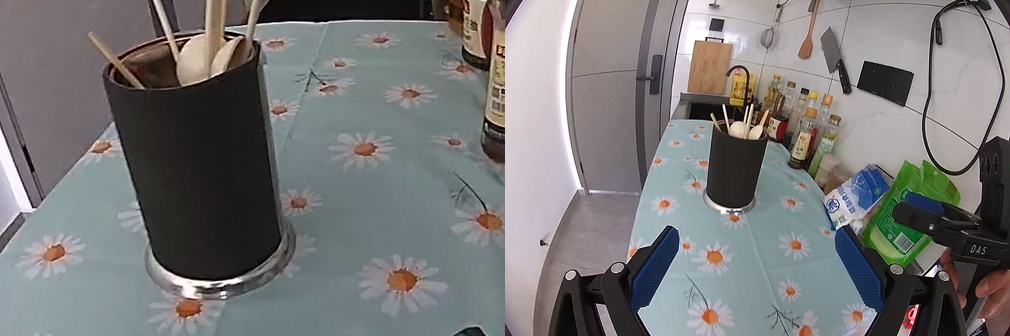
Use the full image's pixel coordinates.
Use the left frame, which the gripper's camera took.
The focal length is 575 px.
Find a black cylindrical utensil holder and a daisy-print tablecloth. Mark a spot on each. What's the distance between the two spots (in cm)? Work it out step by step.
Black cylindrical utensil holder: at (206, 174), depth ≈ 36.6 cm
Daisy-print tablecloth: at (355, 306), depth ≈ 37.8 cm
Gap across the image ≈ 13.6 cm
Depth gap = 37.8 − 36.6 = 1.2 cm
Straight-line distance = √(gap across the image² + depth gap²) = √(13.6² + 1.2²) = 13.7 cm
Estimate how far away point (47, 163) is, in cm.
195.2
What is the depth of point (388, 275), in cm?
39.6
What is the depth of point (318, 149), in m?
0.56
